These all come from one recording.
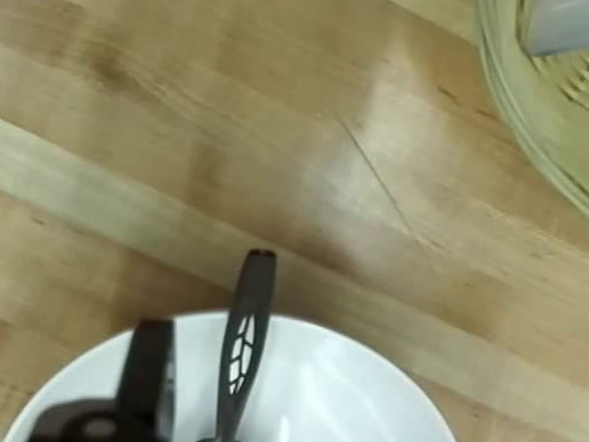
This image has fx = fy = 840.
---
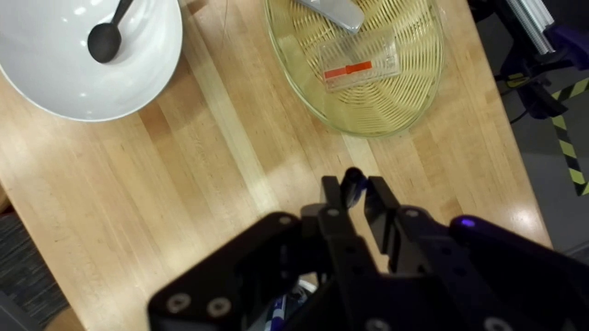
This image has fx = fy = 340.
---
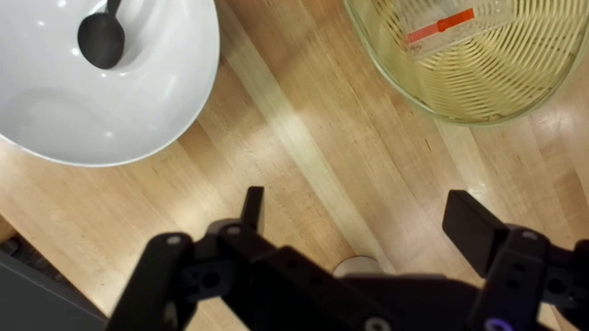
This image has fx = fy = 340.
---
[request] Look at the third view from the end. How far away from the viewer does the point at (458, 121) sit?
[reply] 335 millimetres.
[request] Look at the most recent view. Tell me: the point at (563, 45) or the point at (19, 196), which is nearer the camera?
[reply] The point at (563, 45).
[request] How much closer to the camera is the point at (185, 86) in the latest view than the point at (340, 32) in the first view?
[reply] 78 millimetres.
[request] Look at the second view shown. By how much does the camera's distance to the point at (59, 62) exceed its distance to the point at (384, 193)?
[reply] 206 millimetres.
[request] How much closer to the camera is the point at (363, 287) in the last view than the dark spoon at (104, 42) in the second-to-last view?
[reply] 265 millimetres.
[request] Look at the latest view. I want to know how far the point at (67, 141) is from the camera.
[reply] 230 millimetres.
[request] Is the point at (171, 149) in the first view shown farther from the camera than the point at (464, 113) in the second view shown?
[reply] Nope.
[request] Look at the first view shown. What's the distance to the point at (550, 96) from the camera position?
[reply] 320 millimetres.
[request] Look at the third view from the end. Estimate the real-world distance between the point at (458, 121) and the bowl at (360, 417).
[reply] 123 millimetres.
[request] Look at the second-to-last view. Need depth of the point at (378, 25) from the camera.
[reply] 392 millimetres.
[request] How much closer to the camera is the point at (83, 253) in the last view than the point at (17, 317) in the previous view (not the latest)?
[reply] 837 millimetres.
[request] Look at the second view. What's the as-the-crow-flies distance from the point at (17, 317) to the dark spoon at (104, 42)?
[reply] 1293 millimetres.
